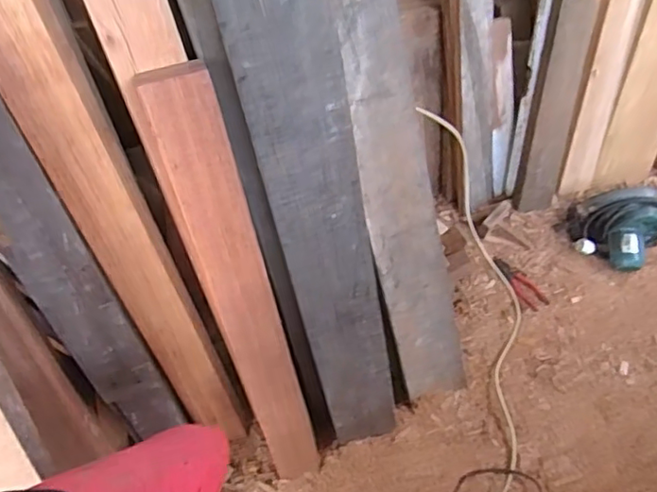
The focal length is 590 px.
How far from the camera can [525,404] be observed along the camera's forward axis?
142.8cm

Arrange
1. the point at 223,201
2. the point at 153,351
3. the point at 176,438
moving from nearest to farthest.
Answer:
1. the point at 176,438
2. the point at 223,201
3. the point at 153,351

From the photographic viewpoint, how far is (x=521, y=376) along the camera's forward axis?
1467 mm

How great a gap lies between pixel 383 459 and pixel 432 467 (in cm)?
11.7

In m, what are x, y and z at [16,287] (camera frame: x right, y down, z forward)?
(-0.524, 0.070, 0.985)

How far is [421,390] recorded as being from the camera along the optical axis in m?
1.406

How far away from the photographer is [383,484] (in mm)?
1358

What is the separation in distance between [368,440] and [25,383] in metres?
0.748

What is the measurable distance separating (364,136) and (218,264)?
0.378 m

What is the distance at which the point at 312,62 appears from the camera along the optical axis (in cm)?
77.6

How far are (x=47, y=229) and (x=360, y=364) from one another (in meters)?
0.648

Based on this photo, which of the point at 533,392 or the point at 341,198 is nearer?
the point at 341,198

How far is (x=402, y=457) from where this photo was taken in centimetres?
138.0

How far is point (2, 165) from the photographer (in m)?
0.877

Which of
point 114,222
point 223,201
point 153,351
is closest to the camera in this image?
point 223,201

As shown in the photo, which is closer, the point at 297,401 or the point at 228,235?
the point at 228,235

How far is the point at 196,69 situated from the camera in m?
0.794

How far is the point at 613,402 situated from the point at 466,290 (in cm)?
45.0

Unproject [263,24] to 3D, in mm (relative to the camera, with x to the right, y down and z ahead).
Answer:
(-81, -277, 734)

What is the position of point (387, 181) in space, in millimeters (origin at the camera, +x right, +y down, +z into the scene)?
(117, -128, 1171)

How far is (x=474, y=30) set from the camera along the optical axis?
5.191ft

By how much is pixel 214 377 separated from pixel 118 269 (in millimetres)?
346

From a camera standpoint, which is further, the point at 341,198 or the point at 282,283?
the point at 282,283
